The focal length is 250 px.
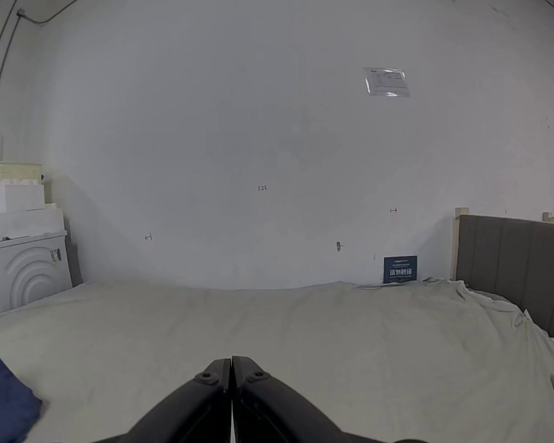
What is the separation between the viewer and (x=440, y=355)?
458 millimetres

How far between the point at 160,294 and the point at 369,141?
119.8cm

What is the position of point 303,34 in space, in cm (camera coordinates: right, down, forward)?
(18.1, -98.8, 110.6)

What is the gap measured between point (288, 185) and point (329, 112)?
411 millimetres

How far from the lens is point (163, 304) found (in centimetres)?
89.8

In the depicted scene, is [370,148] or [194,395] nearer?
[194,395]

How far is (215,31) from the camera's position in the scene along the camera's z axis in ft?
3.75

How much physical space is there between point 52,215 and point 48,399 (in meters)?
1.33

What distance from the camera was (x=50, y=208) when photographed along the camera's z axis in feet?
3.69

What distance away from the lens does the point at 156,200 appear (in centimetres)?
122.4

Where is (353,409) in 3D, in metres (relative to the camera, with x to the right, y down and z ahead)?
(0.151, 0.322, 0.349)

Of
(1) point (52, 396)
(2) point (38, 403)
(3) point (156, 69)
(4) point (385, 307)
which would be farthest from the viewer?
(3) point (156, 69)

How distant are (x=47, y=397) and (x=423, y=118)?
67.09 inches

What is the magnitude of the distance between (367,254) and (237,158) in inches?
29.83

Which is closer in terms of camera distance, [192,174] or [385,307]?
[385,307]

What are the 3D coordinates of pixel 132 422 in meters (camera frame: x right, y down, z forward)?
(-0.241, 0.348, 0.288)

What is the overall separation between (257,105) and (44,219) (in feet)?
4.57

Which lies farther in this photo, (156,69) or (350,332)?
(156,69)

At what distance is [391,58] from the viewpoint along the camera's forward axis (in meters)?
1.07

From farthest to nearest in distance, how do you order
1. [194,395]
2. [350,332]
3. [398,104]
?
[398,104], [350,332], [194,395]

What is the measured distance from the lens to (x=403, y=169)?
3.623 feet

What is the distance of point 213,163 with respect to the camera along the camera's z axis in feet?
3.88

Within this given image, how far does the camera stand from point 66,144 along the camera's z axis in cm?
127.7
